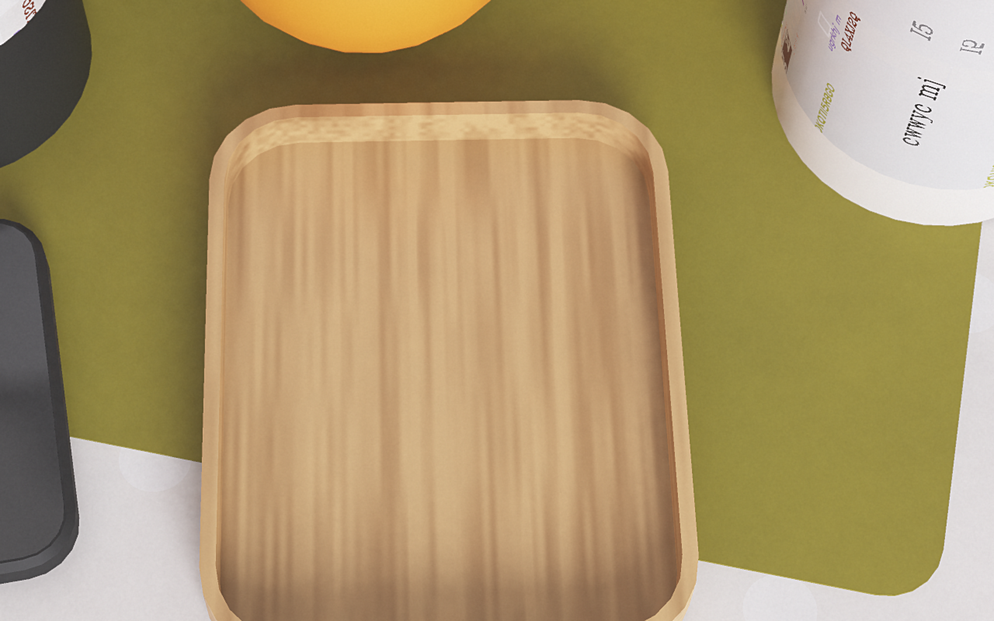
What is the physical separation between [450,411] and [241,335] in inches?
1.76

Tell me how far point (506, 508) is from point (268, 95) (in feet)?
0.352

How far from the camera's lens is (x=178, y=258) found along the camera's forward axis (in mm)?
459

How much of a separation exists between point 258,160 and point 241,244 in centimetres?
2.0

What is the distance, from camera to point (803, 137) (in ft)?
1.532

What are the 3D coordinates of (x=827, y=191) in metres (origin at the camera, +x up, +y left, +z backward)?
(0.025, -0.069, -0.470)

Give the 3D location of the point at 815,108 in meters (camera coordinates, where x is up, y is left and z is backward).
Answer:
(0.041, -0.064, -0.455)

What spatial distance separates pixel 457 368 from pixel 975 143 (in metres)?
0.110

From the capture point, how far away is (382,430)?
43.9 centimetres

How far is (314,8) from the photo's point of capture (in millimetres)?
444

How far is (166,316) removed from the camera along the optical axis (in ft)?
1.485

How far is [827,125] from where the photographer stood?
454 millimetres

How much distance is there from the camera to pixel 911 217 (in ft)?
1.526

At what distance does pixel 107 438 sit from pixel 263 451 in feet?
0.103

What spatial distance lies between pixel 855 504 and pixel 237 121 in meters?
0.151

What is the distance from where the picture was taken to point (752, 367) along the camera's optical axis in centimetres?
45.1

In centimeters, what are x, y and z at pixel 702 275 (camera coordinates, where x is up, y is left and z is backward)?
(0.7, -4.2, -46.0)

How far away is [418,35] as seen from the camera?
45.6cm

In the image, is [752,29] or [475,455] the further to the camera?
[752,29]

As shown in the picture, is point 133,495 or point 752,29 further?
point 752,29
